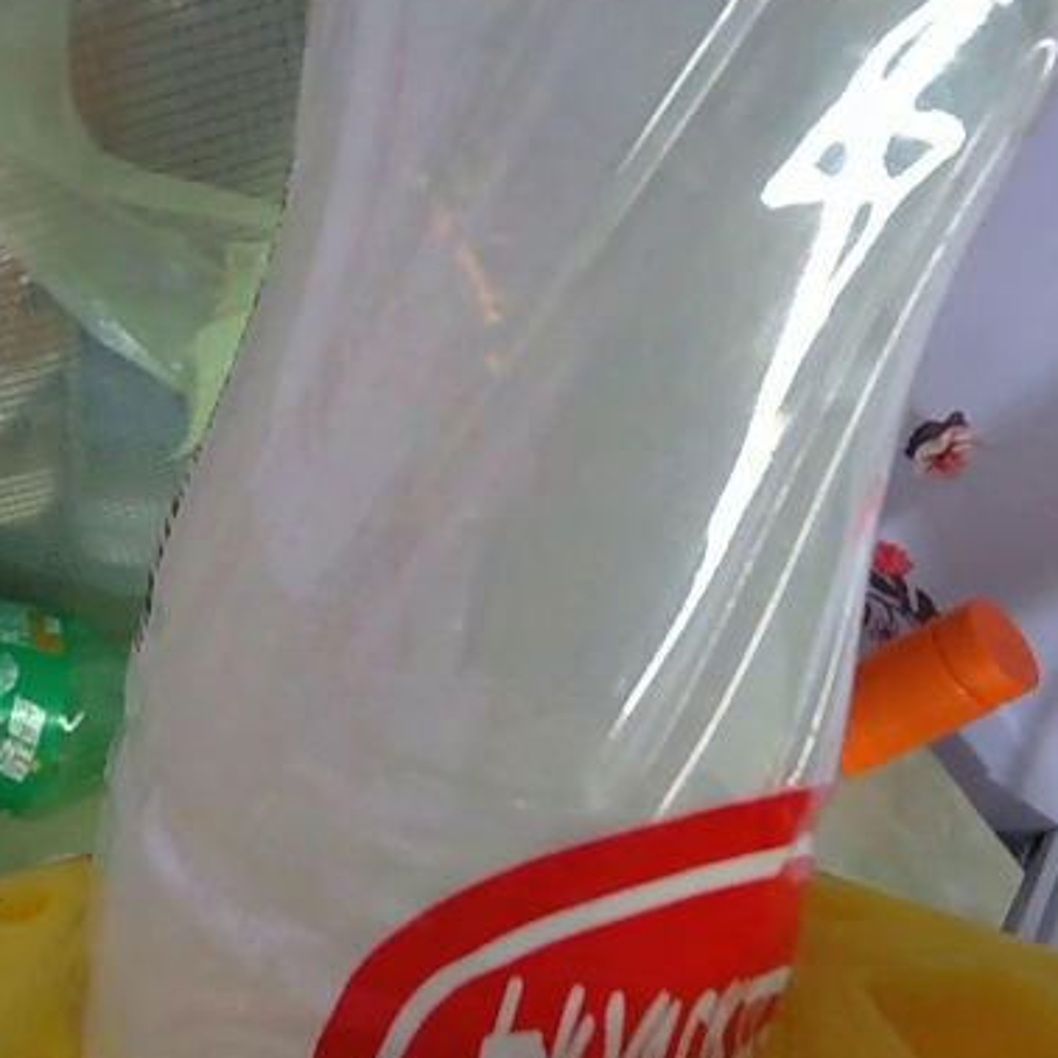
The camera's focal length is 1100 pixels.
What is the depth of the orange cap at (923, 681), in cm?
52.9
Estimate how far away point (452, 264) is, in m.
0.065
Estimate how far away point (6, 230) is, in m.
0.227
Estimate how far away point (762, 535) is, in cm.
6.4
